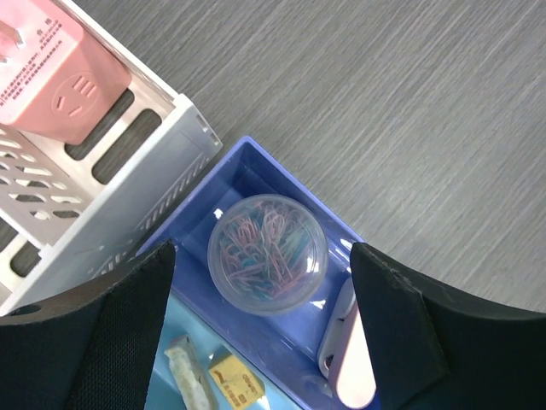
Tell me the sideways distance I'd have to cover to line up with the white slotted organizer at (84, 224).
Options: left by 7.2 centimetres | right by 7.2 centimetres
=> left by 7.2 centimetres
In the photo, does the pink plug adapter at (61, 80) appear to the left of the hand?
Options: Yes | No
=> Yes
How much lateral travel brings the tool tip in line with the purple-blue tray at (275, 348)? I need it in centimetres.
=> Right by 0.4 centimetres
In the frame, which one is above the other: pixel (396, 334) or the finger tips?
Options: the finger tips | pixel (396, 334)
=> the finger tips
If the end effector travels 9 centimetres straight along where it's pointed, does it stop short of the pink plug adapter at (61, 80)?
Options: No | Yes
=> No
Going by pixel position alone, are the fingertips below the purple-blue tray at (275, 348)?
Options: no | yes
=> no
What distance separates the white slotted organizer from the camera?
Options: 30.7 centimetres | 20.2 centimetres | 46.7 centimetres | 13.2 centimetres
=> 13.2 centimetres
